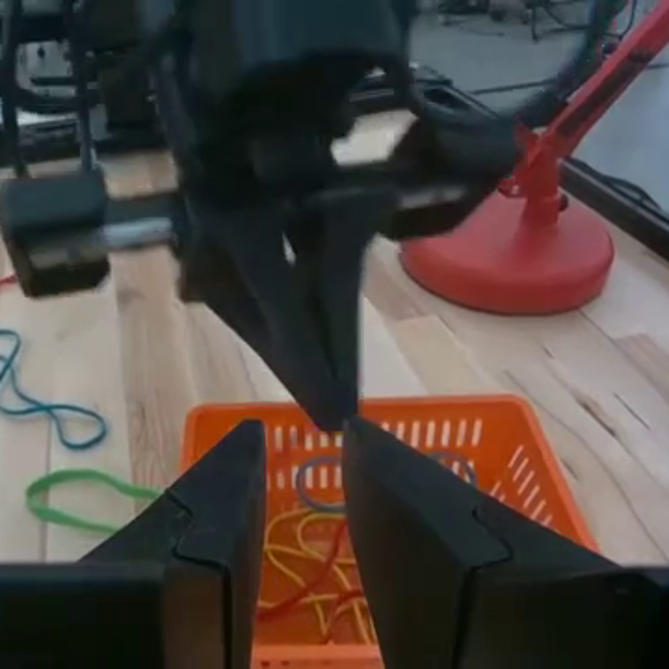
* **left/right shift for the slotted bright orange plastic bin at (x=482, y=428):** Right 9.6 cm.
* **the slotted bright orange plastic bin approach depth from the fingertips:** 15.0 cm.
